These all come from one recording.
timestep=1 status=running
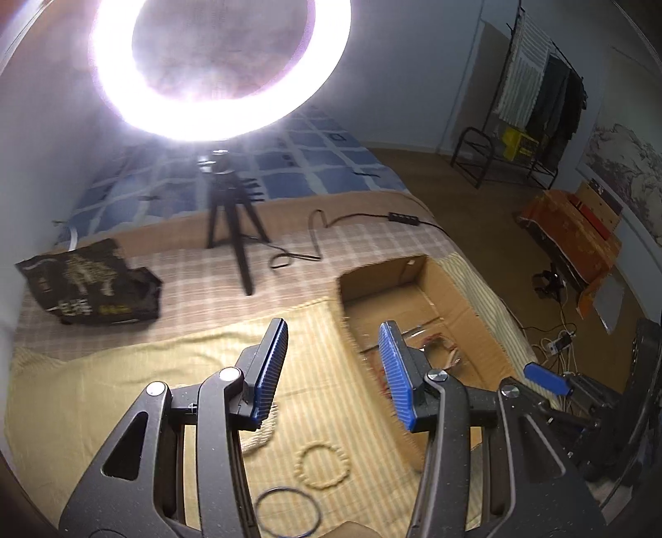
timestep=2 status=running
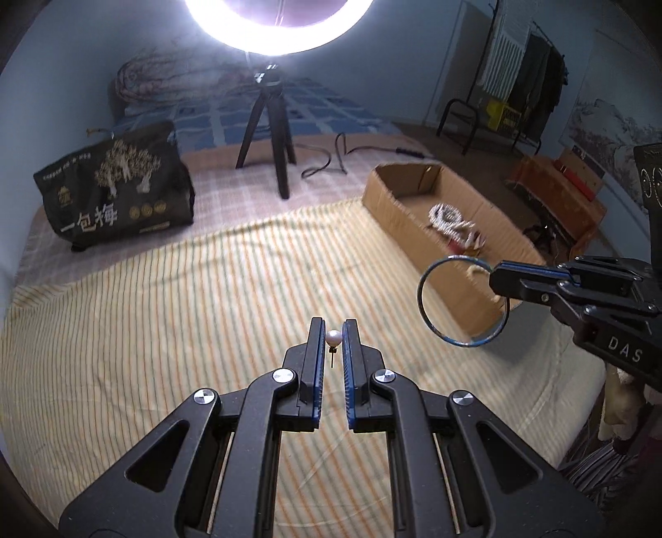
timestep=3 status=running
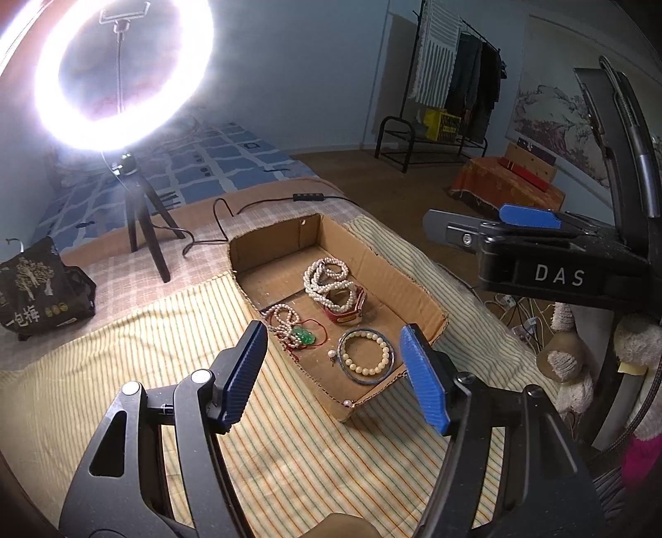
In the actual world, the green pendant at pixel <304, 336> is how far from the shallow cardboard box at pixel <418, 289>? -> 151 millimeters
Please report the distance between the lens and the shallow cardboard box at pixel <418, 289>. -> 305 millimeters
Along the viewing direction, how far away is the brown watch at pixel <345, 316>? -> 309 millimeters
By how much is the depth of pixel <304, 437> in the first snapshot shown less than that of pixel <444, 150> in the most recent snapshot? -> 2270 millimeters
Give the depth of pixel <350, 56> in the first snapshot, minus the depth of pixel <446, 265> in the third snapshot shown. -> 193 millimeters
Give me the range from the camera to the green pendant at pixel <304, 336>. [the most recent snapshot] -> 295 millimeters
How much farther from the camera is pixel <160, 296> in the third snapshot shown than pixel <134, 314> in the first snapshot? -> 45 millimeters
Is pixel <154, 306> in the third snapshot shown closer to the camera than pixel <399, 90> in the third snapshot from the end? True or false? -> True
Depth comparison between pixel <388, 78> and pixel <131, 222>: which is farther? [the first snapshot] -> Pixel <388, 78>
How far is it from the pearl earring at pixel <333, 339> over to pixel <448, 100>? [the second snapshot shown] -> 2476 millimeters
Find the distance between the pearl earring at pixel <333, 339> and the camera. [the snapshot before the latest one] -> 116 millimeters
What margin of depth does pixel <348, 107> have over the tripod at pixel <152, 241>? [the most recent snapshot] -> 1458 millimeters
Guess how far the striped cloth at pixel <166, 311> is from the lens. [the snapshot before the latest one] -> 223 millimeters
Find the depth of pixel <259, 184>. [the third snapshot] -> 608 millimeters
